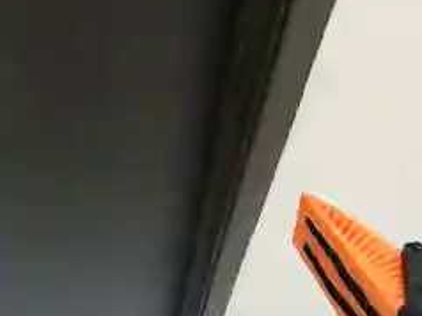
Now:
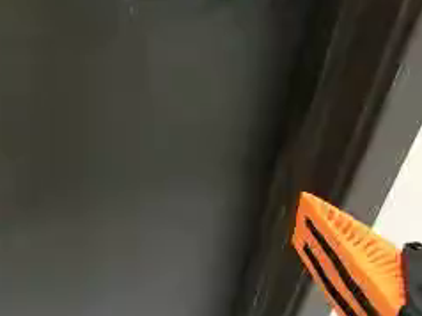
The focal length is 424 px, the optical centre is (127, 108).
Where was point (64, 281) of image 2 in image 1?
[42, 121]
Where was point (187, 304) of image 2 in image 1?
[157, 160]
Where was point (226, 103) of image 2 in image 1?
out of view
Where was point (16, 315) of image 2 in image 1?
[1, 152]
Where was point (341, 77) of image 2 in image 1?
out of view
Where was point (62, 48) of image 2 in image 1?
out of view
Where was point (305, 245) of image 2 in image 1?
on the gripper
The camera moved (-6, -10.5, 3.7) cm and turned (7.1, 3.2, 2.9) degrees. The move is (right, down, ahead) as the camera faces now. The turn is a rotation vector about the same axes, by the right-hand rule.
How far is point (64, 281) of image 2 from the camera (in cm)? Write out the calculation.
Match in image 1: (42, 121)
Lens distortion: small
Corrected for the turn = (42, 121) rotated by (-7.1, -3.2, -2.9) degrees = (18, 180)
Shift in y = 180 - 281 = -101 px
Pixels from centre = 180 - 108 = 72 px
Depth = (focal length * move down - pixels from centre * move ahead) / shift = (424 * (-10.5) - 72 * 3.7) / (-101) = (-4452 - 266.4) / (-101) = -4718.4 / (-101) = 46.7 cm
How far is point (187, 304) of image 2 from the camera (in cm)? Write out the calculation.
Match in image 1: (157, 160)
Lens distortion: small
Corrected for the turn = (157, 160) rotated by (-7.1, -3.2, -2.9) degrees = (138, 213)
Shift in y = 213 - 304 = -91 px
Pixels from centre = 213 - 108 = 105 px
Depth = (focal length * move down - pixels from centre * move ahead) / shift = (424 * (-10.5) - 105 * 3.7) / (-91) = (-4452 - 388.5) / (-91) = -4840.5 / (-91) = 53.2 cm
